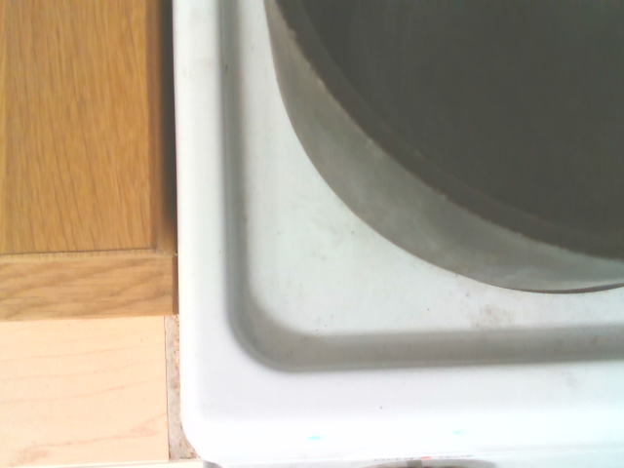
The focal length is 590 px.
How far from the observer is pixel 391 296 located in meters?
0.214

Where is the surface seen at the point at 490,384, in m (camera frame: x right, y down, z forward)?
(0.060, 0.053, 0.200)

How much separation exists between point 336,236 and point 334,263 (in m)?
0.010

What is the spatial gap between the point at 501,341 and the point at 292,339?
0.244 ft

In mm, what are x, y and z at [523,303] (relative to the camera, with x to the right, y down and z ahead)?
(75, 27, 213)

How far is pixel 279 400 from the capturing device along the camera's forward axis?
0.203 meters

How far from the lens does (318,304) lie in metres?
0.214

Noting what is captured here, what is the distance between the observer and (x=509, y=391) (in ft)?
0.653

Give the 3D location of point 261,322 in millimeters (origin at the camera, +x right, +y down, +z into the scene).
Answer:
(-19, 34, 213)

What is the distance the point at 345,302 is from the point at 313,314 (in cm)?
1.2

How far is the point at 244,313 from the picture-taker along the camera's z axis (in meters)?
0.213

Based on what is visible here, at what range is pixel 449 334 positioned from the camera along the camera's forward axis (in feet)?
0.695

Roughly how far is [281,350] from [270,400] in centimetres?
1.8

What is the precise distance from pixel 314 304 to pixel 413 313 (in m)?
0.036

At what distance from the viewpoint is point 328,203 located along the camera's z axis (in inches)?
8.53

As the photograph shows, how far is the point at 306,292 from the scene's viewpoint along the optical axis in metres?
0.214

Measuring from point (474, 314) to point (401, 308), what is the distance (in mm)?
26

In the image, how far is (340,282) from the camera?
0.214m
